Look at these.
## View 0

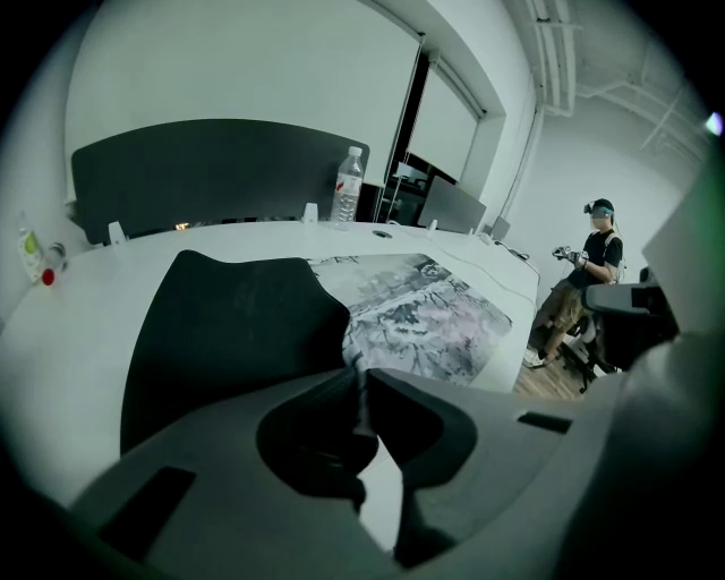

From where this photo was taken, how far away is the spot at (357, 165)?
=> about 0.386 metres
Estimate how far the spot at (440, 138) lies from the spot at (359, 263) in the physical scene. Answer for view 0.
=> about 1.120 metres
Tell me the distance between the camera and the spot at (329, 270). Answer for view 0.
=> about 0.293 metres
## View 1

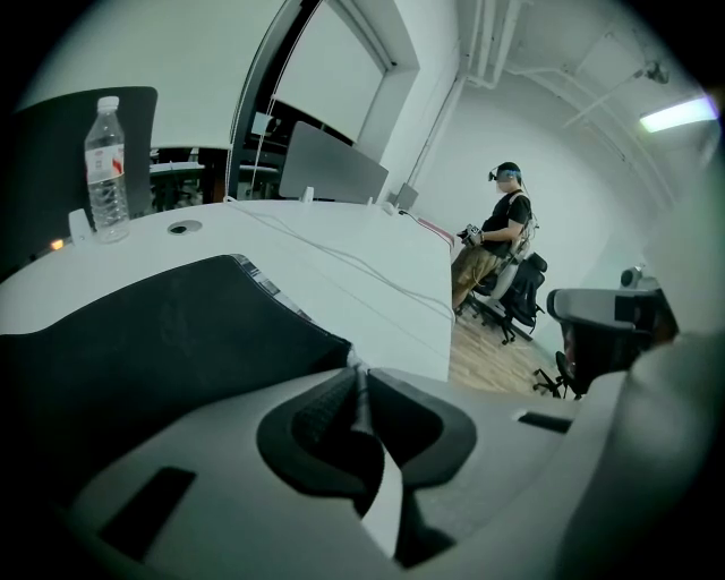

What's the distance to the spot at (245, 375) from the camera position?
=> about 0.126 metres
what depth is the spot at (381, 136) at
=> about 0.905 metres
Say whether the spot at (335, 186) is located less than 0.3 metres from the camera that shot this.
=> no
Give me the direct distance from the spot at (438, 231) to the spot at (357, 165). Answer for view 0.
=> about 0.635 metres
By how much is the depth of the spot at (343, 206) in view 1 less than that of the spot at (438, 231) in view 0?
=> 0.127 metres
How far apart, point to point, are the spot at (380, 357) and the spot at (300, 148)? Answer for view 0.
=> about 0.477 metres
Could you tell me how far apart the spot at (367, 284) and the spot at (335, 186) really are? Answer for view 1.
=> about 0.594 metres
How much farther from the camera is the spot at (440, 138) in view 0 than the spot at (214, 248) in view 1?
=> 0.597 metres
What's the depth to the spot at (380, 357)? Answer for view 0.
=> about 0.176 metres
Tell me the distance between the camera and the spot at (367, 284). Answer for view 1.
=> about 0.292 metres
